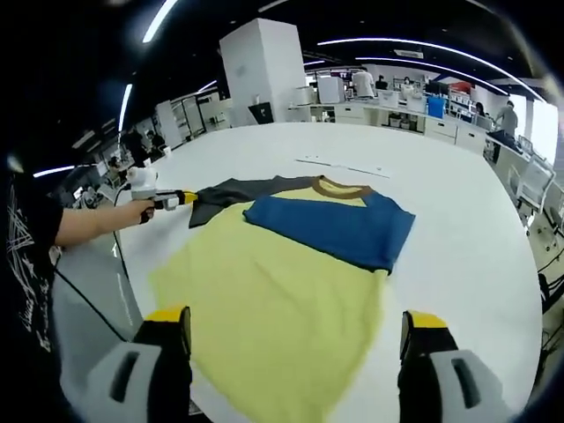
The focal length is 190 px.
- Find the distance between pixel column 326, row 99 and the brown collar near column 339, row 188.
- 2.338 metres
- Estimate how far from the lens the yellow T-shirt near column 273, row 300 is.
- 0.224 metres
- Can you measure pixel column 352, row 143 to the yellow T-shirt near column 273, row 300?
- 0.642 metres
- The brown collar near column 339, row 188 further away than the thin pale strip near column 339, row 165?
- no
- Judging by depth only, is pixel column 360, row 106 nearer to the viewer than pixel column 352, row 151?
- no
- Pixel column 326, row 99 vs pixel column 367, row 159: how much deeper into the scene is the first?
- 1.544 metres
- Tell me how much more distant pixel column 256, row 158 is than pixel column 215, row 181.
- 0.104 metres
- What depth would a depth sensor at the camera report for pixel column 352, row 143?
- 0.644 metres
